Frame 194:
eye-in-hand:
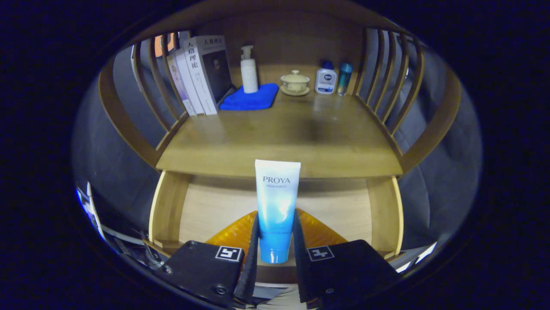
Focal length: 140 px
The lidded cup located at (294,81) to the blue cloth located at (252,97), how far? 126 millimetres.
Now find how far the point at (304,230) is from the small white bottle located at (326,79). 426 millimetres.
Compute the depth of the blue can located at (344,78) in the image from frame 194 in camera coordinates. 330 millimetres.
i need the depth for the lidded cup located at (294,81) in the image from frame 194 317 millimetres.
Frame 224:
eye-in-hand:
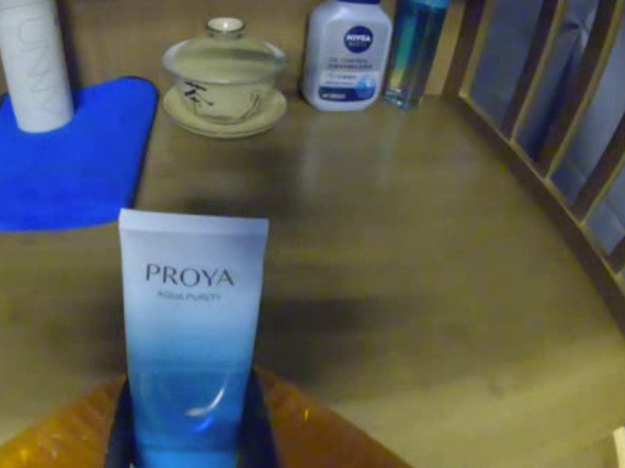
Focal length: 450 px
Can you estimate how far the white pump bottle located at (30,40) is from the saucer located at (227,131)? 151 millimetres.
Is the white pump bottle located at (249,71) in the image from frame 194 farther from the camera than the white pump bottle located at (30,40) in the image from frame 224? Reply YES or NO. YES.
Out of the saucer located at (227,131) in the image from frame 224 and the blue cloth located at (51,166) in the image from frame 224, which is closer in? The blue cloth.
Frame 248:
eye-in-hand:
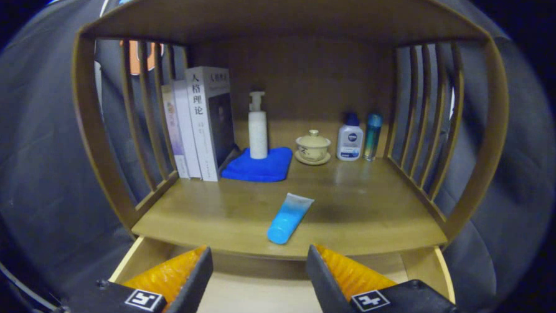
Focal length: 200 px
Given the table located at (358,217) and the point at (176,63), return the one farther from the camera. The point at (176,63).
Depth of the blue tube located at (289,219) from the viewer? 268 millimetres.
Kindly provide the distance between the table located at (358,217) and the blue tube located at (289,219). 116 millimetres.
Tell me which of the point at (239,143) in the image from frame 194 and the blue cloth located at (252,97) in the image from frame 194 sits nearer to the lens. The point at (239,143) in the image from frame 194.
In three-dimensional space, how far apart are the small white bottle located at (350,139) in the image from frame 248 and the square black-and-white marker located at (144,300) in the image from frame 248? 504 millimetres.
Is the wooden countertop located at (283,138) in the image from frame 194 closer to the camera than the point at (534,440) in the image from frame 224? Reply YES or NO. NO.
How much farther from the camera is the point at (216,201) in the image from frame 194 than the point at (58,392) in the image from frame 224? 141 millimetres.
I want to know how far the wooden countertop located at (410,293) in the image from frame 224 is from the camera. 228 millimetres.
